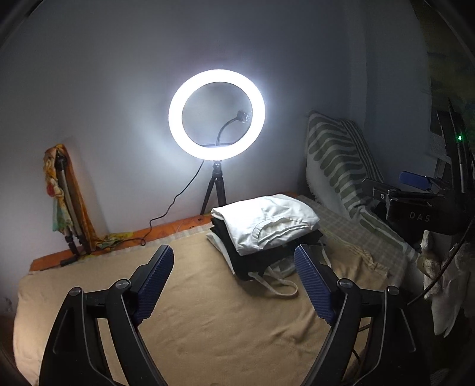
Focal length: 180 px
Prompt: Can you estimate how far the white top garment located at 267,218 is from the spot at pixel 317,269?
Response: Roughly 354 mm in a straight line.

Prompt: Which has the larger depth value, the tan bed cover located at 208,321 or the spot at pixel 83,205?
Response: Farther: the spot at pixel 83,205

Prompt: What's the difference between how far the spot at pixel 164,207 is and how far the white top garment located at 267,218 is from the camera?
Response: About 95 mm.

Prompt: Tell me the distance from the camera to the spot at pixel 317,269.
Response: The spot at pixel 317,269 sits about 84 mm away.

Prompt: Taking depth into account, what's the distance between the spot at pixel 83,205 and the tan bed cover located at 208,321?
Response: About 411 mm.

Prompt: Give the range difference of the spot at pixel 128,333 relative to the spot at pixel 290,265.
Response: Depth difference is -345 mm.

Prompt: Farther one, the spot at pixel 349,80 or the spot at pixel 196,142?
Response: That's the spot at pixel 349,80.

